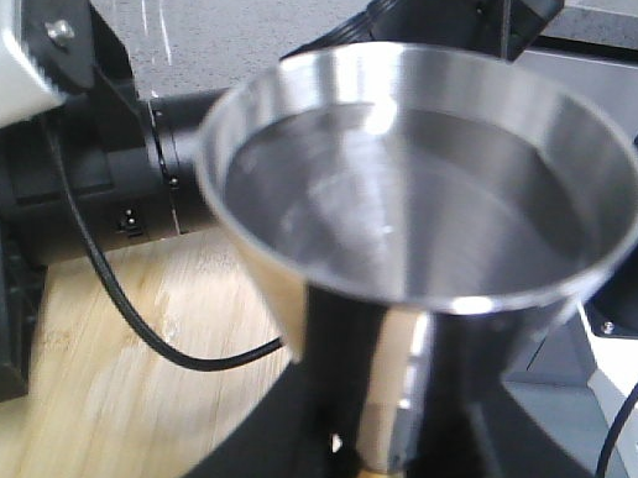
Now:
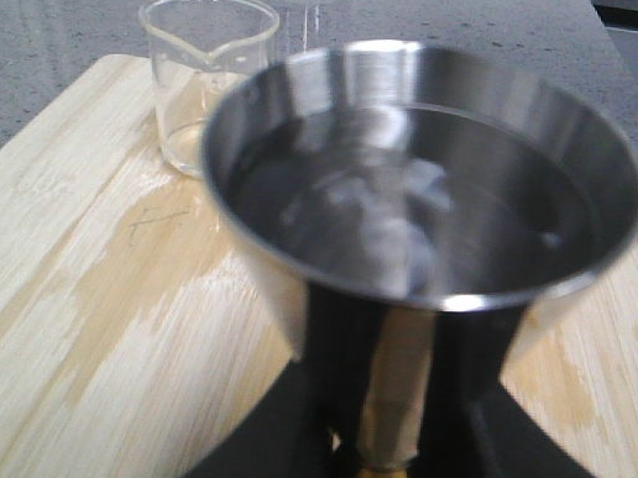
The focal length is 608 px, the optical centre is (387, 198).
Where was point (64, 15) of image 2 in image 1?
out of view
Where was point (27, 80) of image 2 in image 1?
out of view
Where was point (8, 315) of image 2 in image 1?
out of view
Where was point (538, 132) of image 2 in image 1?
moved
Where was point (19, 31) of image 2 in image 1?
out of view
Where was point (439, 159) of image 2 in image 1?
moved
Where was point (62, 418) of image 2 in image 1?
out of view
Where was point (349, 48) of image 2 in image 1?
moved
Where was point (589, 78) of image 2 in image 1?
hidden
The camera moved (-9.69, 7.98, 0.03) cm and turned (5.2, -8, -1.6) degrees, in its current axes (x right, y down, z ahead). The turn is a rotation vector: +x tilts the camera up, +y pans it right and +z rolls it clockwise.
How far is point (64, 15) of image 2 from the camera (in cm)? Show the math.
Same point in image 1: out of view, so can't triangulate
Estimated depth ~ 40.0 cm
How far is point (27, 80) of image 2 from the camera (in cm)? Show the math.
Same point in image 1: out of view, so can't triangulate
Estimated depth ~ 32.9 cm
